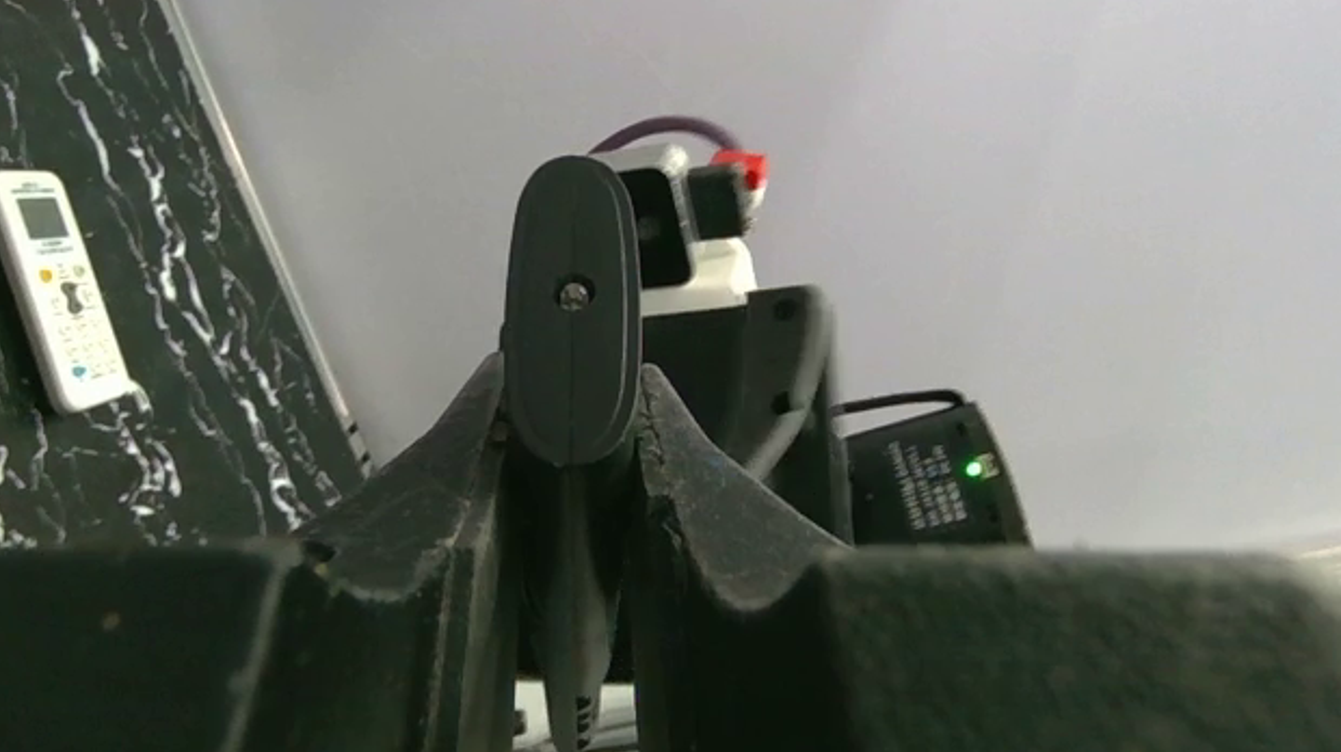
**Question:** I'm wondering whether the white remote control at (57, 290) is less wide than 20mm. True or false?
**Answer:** False

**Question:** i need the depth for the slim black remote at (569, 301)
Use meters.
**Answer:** Roughly 0.102m from the viewpoint.

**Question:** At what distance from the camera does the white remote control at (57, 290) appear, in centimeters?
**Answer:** I'd estimate 49.4cm.

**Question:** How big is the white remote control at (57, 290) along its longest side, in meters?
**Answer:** Maybe 0.133m.

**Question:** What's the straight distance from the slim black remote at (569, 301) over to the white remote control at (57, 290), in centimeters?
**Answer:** About 48.2cm apart.

